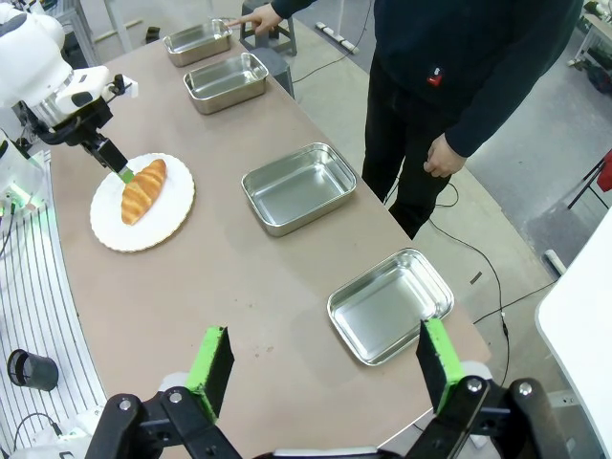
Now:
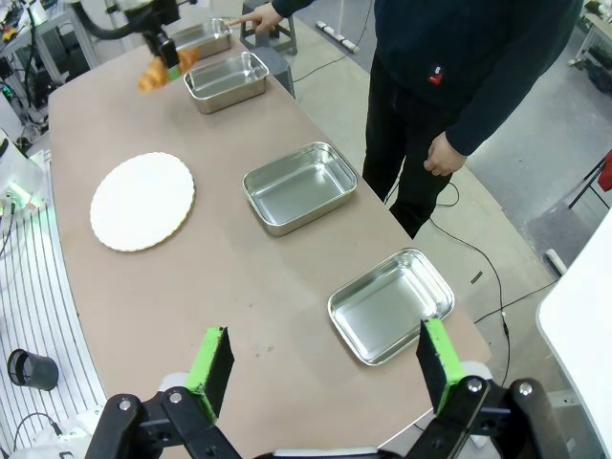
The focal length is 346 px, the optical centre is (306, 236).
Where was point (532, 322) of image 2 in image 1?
[531, 323]
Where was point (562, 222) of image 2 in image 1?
[562, 222]
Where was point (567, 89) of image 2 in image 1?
[567, 90]
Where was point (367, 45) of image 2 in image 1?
[366, 46]
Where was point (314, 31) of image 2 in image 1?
[313, 31]
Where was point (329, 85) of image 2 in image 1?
[328, 86]
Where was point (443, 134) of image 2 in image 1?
[442, 135]
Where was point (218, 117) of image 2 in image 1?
[218, 118]
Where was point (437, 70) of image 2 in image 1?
[436, 71]
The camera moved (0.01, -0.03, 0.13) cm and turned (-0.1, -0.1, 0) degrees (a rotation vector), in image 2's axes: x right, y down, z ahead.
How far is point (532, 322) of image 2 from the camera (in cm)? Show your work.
Same point in image 1: (531, 323)
Lens distortion: too large to triangulate
Estimated depth ≈ 143.1 cm
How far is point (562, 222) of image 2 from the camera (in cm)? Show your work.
Same point in image 1: (562, 222)
Lens distortion: too large to triangulate
Estimated depth ≈ 170.5 cm
